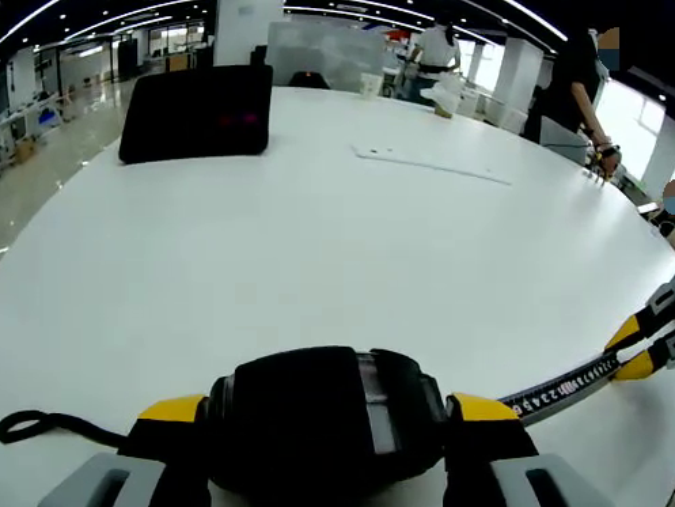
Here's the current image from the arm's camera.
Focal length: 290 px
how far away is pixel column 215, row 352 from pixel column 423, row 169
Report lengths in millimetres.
388 millimetres
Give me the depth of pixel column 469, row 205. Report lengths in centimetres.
35.5 centimetres
